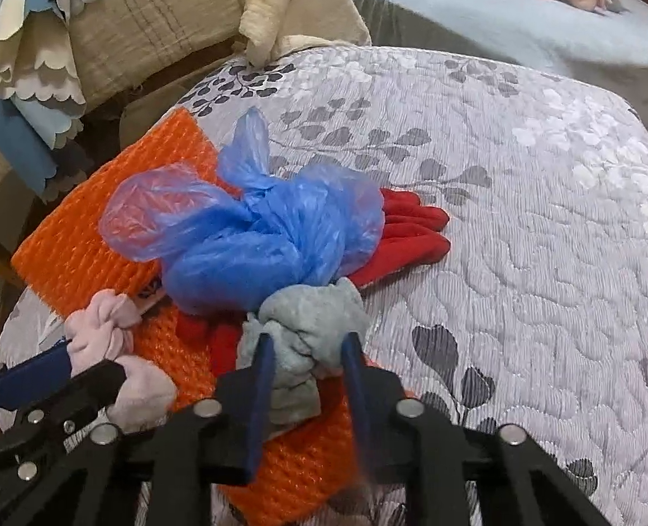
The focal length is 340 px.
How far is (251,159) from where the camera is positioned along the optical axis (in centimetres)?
16.0

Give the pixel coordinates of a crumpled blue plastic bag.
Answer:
(251, 236)

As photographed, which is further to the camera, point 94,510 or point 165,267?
point 165,267

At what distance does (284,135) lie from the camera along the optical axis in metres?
0.293

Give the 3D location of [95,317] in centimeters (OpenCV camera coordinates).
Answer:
(-10.5, 2.5, 13.1)

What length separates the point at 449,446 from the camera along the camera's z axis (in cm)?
6.5

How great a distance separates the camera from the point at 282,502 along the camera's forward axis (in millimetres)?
121

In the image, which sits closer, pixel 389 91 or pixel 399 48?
pixel 389 91

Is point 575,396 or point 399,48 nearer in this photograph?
point 575,396

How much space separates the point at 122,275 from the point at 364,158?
0.192 meters

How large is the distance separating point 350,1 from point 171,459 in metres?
0.650

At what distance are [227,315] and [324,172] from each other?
0.261 ft

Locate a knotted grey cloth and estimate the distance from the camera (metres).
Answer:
[307, 312], 0.122 metres

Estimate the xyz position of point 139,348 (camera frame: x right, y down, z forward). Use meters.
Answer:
(-0.108, 0.051, 0.177)

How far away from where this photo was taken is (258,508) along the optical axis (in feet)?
0.394

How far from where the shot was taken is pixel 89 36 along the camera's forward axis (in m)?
0.330

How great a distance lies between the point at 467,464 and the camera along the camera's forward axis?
6.4cm

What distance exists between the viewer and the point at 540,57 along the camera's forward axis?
0.436 metres

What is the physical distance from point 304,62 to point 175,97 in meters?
1.501
